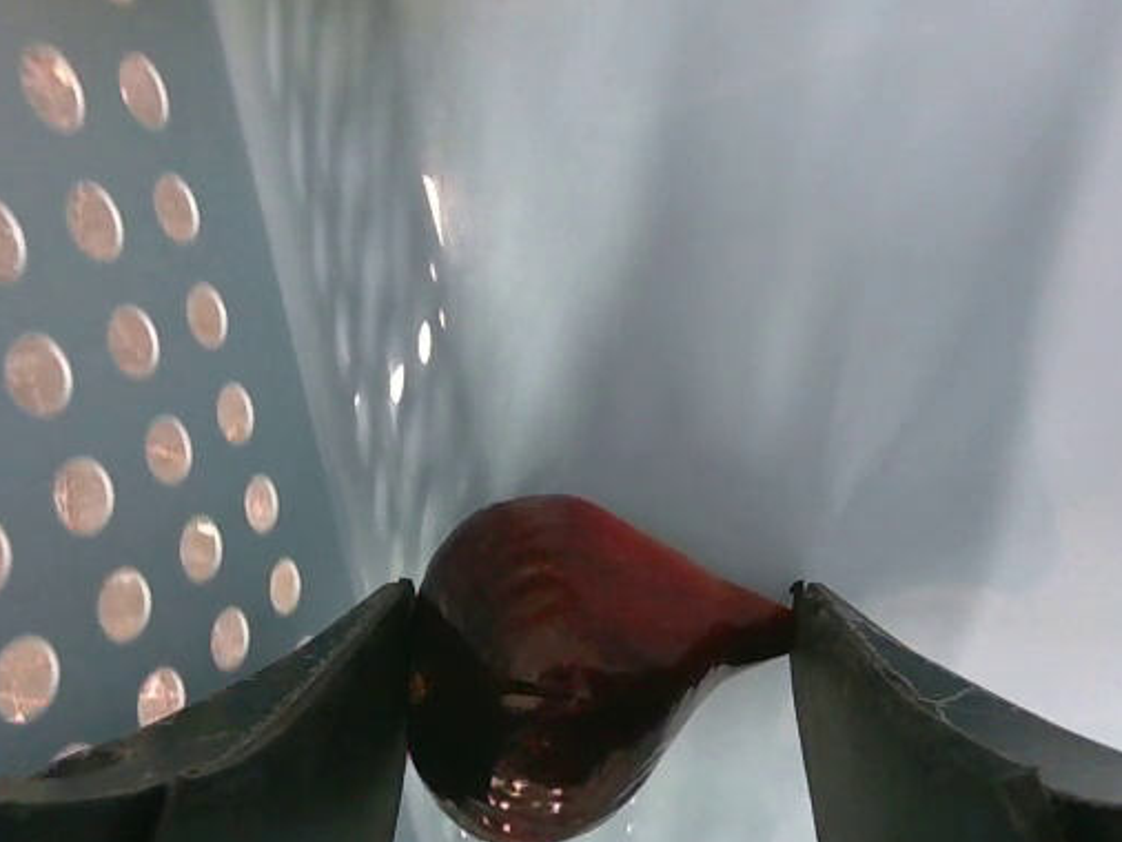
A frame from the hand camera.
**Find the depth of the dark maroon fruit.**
0.114 m.

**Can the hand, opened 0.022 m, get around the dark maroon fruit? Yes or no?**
No.

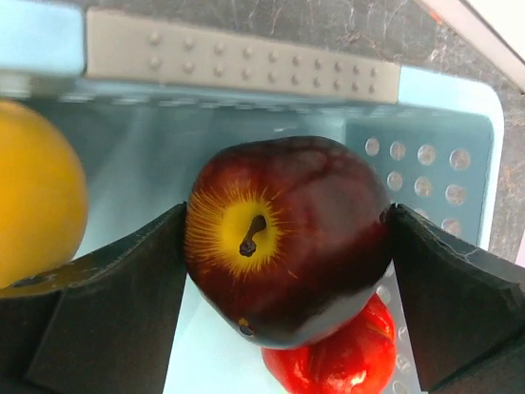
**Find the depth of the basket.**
0.078 m.

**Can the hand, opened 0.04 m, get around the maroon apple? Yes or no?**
No.

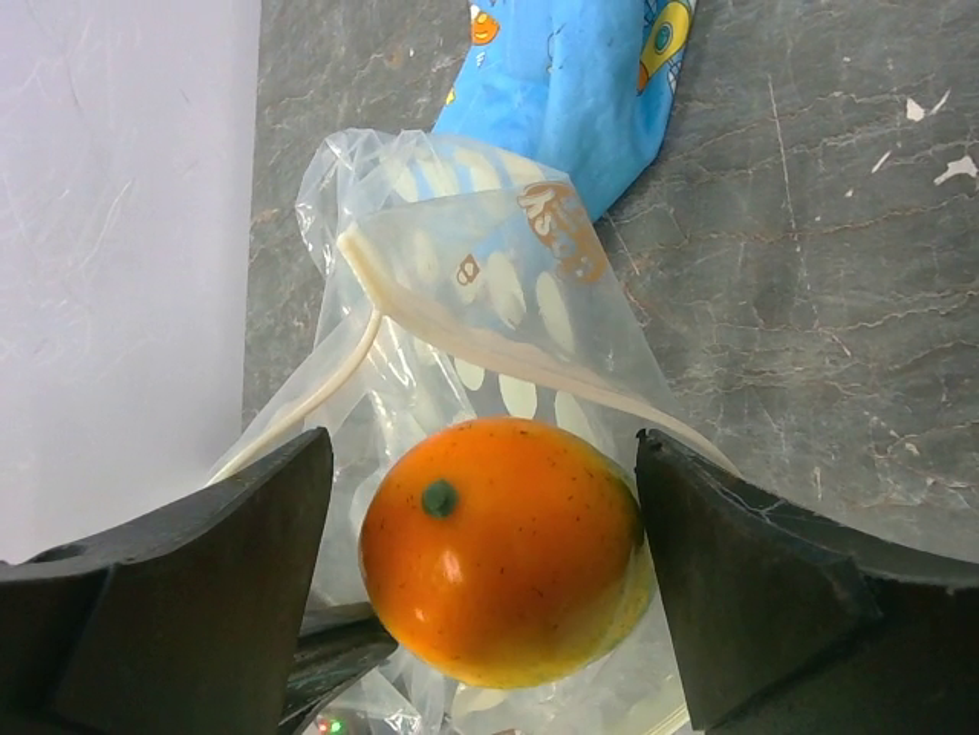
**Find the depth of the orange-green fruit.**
0.116 m.

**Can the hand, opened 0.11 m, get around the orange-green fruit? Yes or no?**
Yes.

